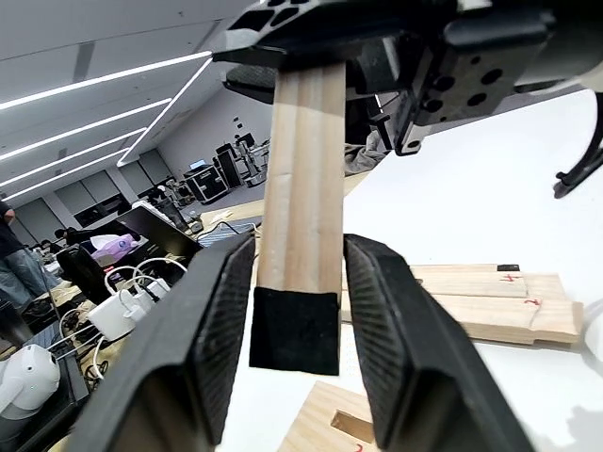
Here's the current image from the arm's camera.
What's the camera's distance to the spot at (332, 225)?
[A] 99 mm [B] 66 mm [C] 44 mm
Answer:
A
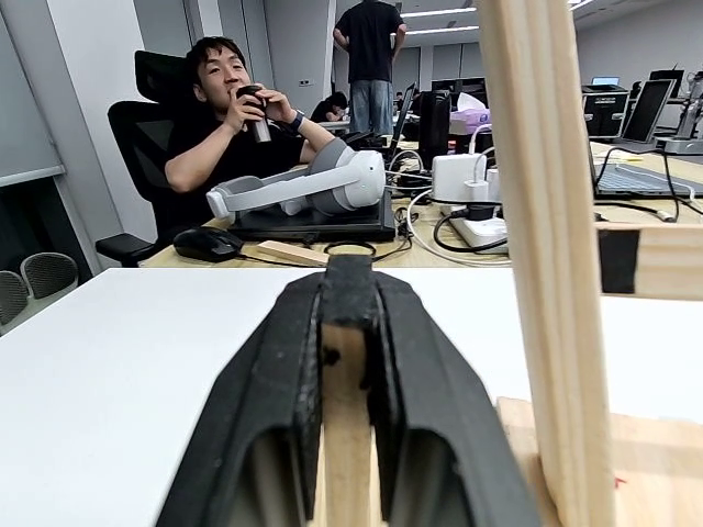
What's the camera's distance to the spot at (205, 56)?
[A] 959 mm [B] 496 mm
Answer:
A
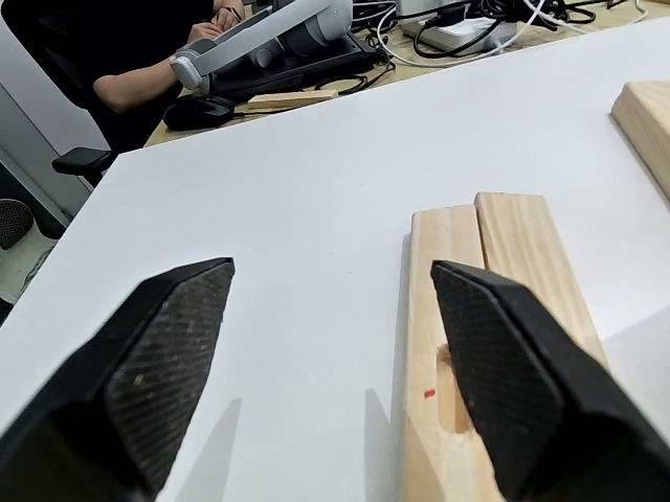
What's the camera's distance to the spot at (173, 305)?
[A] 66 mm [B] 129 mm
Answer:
A
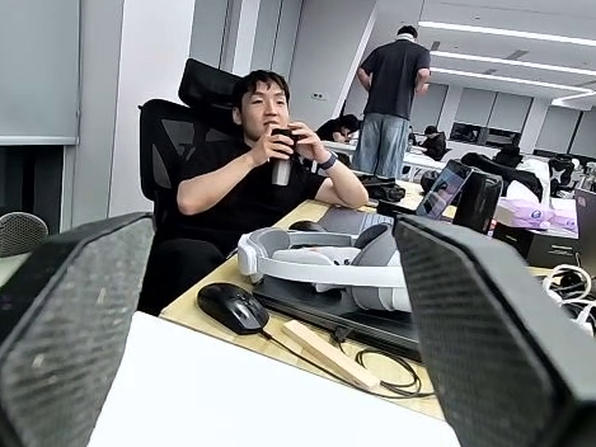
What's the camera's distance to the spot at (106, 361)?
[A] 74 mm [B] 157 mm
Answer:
A
